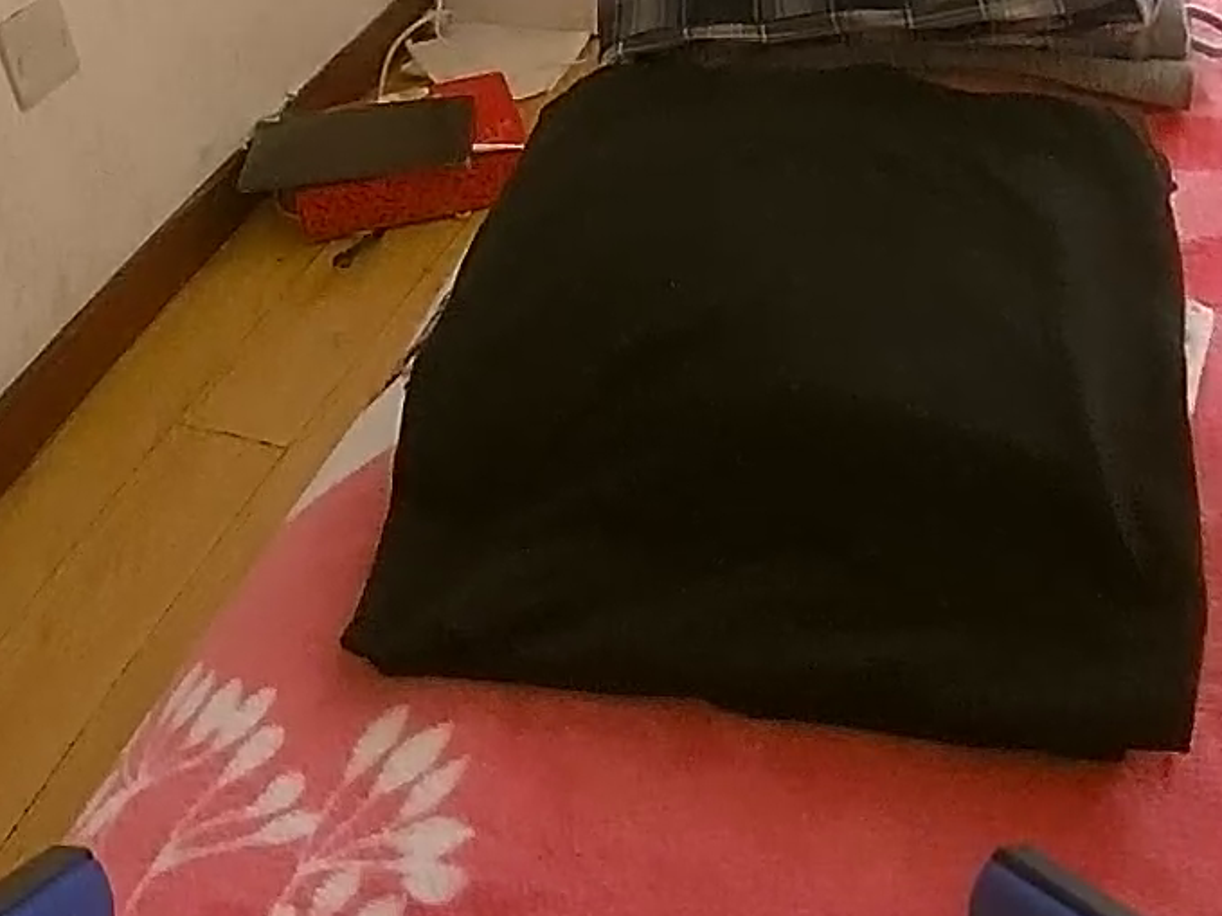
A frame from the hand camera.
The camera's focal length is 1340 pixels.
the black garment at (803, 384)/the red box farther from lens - the red box
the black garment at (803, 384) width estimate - 22.0 cm
